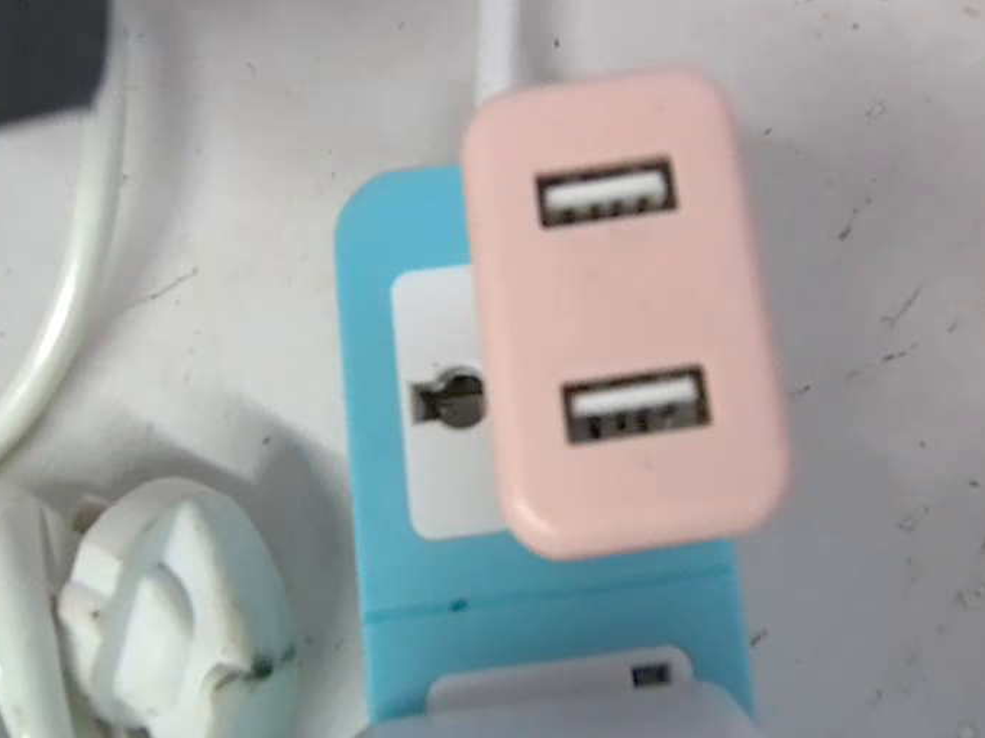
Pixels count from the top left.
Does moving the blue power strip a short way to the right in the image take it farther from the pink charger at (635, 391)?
no
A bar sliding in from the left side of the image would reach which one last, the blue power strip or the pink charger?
the pink charger
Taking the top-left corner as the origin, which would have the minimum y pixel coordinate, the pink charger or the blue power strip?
the pink charger
